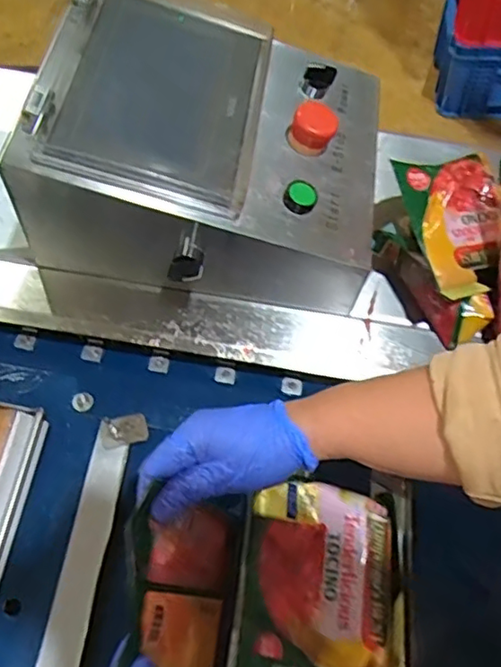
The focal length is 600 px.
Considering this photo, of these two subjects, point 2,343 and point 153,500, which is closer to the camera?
point 153,500

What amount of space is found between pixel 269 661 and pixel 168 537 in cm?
11.7

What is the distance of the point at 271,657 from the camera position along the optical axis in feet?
1.450

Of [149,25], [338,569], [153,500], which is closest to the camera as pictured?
[153,500]

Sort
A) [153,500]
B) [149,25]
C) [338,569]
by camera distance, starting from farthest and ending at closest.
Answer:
[149,25]
[338,569]
[153,500]

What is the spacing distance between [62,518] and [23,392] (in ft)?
0.382

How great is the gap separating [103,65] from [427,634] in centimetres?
61.7

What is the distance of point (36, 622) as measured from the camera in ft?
1.533

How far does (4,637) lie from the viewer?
45.3cm

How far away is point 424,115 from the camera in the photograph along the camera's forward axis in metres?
1.775

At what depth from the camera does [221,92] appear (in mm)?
518

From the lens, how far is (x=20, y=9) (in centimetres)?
215.9

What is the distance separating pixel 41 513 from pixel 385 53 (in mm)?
1761

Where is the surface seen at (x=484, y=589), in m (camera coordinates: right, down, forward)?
(0.241, 0.263, 0.631)

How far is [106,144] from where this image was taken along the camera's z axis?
18.08 inches

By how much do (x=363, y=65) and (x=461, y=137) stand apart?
401 millimetres

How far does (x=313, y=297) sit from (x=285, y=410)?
161 millimetres

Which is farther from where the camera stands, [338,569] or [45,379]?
[45,379]

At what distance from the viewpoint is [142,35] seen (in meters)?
0.515

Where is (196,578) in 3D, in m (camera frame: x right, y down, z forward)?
(-0.040, 0.179, 0.445)

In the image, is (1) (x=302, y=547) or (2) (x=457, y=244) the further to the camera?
(2) (x=457, y=244)

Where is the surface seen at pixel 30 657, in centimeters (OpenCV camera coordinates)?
(-16.5, 24.3, 45.6)

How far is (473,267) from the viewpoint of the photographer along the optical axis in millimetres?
547
